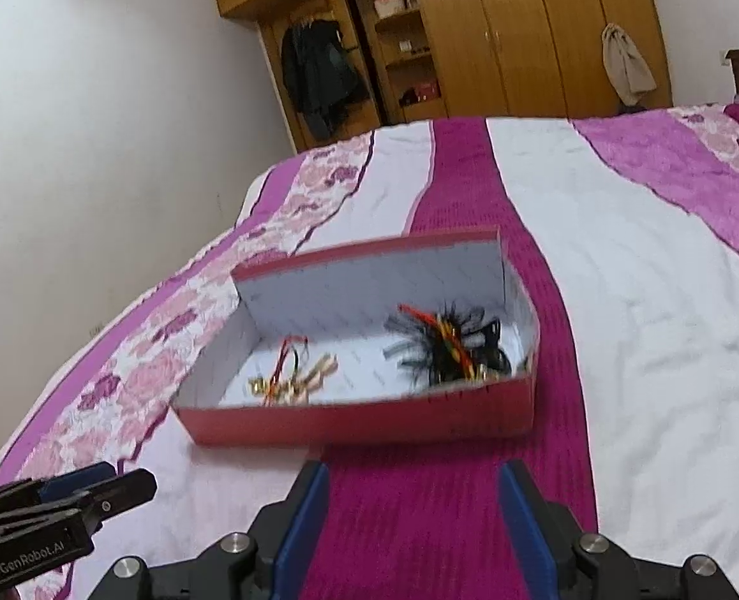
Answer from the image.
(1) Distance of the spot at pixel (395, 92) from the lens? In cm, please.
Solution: 276.7 centimeters
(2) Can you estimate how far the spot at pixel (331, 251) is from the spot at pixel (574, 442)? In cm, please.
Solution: 26.1 centimeters
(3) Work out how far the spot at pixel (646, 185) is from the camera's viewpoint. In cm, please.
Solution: 61.2 centimeters
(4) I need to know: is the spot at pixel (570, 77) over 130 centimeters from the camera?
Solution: yes
